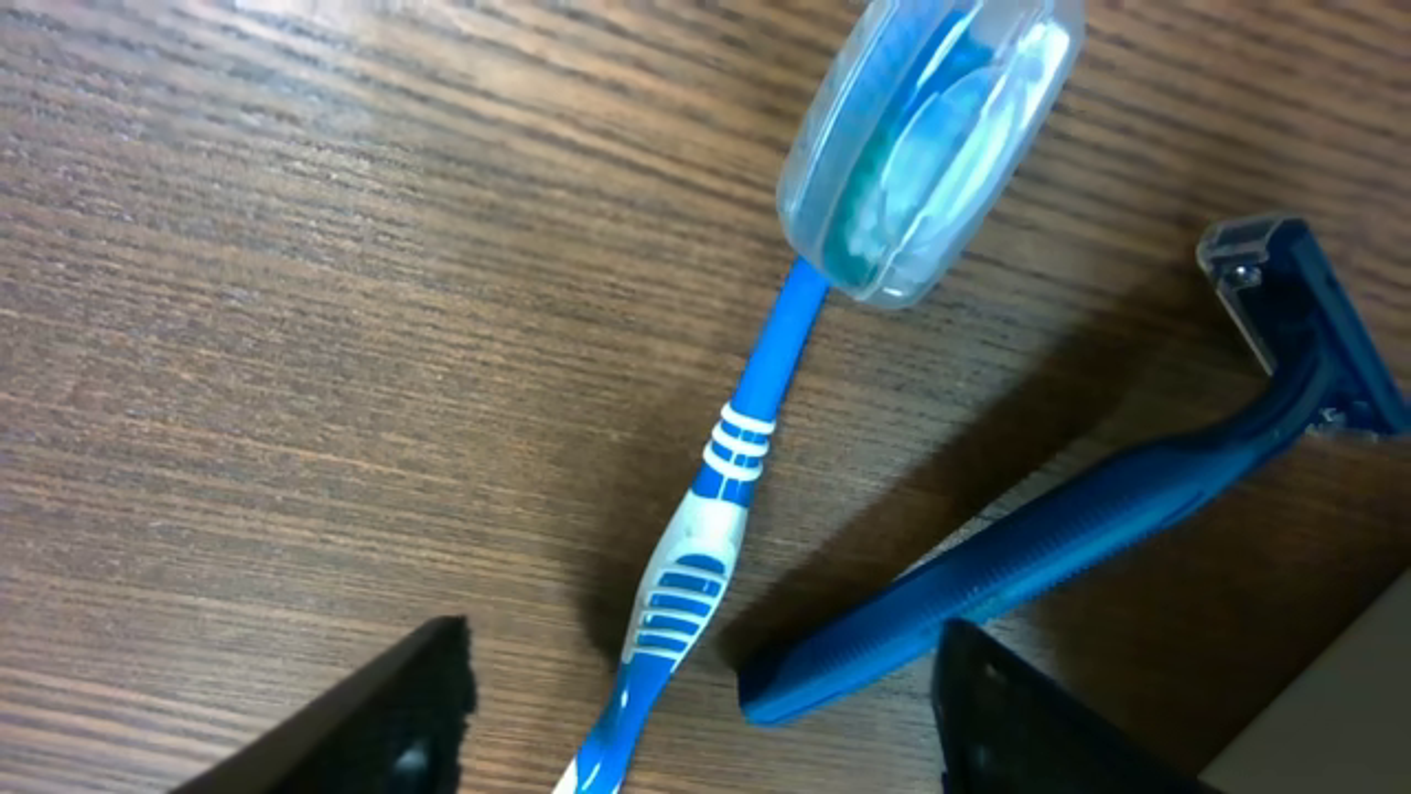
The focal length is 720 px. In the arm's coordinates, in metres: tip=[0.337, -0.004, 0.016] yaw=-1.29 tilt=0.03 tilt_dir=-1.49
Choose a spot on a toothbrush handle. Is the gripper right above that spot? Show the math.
Toothbrush handle: at (695, 576)
Spot straight below the gripper: (698, 543)
Gap right in the picture ≈ -0.001 m
Gap up in the picture ≈ -0.007 m
Picture right, in the arm's axes = (cos(yaw), sin(yaw)) = (cos(-1.29), sin(-1.29)) = (0.277, -0.961)
Picture up, in the arm's axes = (-sin(yaw), cos(yaw)) = (0.961, 0.277)
Move = gap right × picture right + gap up × picture up = -0.001 × (0.277, -0.961) + (-0.007) × (0.961, 0.277) = (-0.007, -0.001) m
Target = tip + move = (0.337, -0.004) + (-0.007, -0.001) = (0.330, -0.005) m
Distance to move = √((-0.007)² + (-0.001)²) = 0.007 m
Lined up (within 0.02 m)? 0.007 < 0.02, so yes
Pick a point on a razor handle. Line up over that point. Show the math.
Razor handle: at (1037, 561)
Spot straight below the gripper: (698, 543)
Gap right in the picture ≈ 0.051 m
Gap up in the picture ≈ 0.003 m
Picture right, in the arm's axes = (cos(yaw), sin(yaw)) = (cos(-1.29), sin(-1.29)) = (0.277, -0.961)
Picture up, in the arm's axes = (-sin(yaw), cos(yaw)) = (0.961, 0.277)
Move = gap right × picture right + gap up × picture up = 0.051 × (0.277, -0.961) + 0.003 × (0.961, 0.277) = (0.017, -0.048) m
Target = tip + move = (0.337, -0.004) + (0.017, -0.048) = (0.354, -0.052) m
Distance to move = √(0.017² + (-0.048)²) = 0.051 m
Lined up to begin with (within 0.02 m)? 0.051 ≥ 0.02, so no
